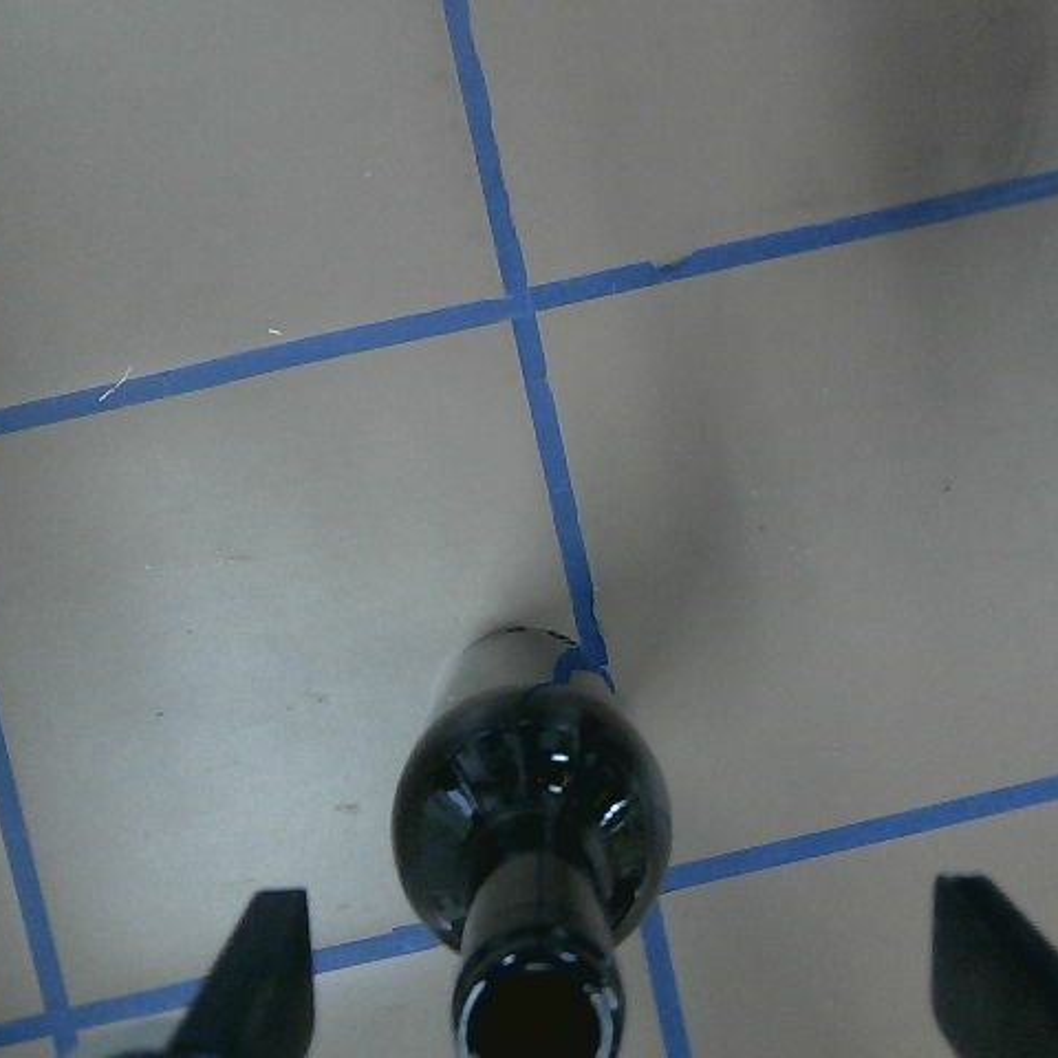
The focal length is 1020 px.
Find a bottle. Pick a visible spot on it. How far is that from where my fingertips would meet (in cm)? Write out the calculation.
Where the fingertips would meet: pixel (615, 905), depth ≈ 16.0 cm
Bottle: pixel (530, 816), depth ≈ 23.7 cm
Forward = object depth − fingertip depth = 23.7 − 16.0 = 7.7 cm
Right of the fingertips ≈ -1.5 cm
Down from the fingertips ≈ 0.8 cm
Total distance = √(forward² + right² + down²) = √(7.7² + (-1.5)² + 0.8²) = 7.9 cm
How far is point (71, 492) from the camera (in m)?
0.402
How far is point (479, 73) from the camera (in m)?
0.399
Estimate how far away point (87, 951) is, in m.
0.410
